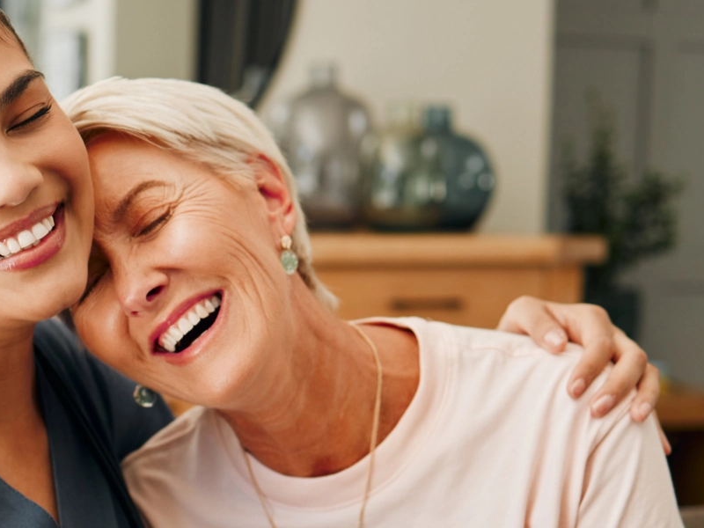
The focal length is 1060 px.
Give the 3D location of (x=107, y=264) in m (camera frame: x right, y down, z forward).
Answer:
(-0.26, 0.00, 1.10)

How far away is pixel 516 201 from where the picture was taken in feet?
10.9

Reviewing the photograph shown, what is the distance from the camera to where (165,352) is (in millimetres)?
1097

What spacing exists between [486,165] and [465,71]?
42 cm

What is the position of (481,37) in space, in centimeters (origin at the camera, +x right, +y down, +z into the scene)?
(37, -66, 320)

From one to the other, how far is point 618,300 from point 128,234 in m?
2.73

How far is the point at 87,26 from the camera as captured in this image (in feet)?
9.07

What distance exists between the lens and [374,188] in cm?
281

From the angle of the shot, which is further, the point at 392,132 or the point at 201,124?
the point at 392,132

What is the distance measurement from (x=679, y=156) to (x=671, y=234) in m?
0.59

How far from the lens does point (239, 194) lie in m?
1.16

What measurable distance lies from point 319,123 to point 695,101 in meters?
1.88

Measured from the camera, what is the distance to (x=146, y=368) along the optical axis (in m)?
1.10

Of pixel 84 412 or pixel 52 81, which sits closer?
pixel 84 412

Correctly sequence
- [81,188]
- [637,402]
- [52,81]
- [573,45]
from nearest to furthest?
[81,188] < [637,402] < [52,81] < [573,45]

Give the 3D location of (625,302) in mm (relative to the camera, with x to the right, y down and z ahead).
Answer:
(863, 123, 3609)

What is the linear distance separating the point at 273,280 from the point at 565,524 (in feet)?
1.33

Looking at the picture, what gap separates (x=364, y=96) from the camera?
10.2 ft

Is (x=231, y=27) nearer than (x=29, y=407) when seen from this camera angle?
No

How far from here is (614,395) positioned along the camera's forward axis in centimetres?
118

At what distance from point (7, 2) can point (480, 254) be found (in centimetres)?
139

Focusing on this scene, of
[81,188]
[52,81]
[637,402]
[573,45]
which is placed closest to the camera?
[81,188]

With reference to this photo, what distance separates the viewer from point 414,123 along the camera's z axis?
285 centimetres
